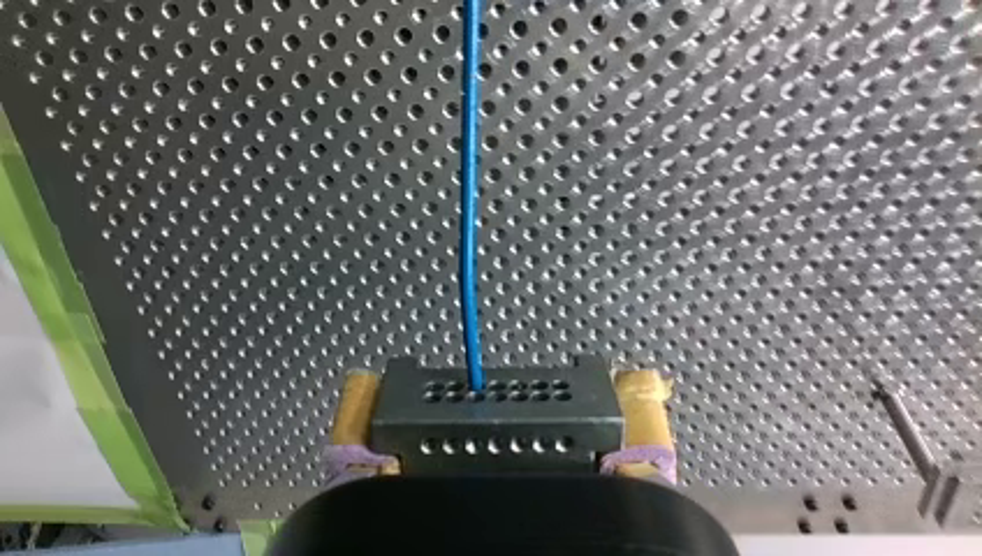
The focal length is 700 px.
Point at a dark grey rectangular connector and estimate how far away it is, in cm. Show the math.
Position in the image: (529, 425)
Edge pixels: (373, 417), (619, 414)
Apparent span = √((619 - 373)² + (417 - 414)²) = 246 px
Actual span ≈ 3.9 cm
Distance = focal length · actual span / apparent span = 700 · 3.9 / 246 = 11.1 cm
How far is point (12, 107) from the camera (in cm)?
40.0
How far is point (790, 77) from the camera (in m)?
0.364
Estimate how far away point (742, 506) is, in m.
0.562
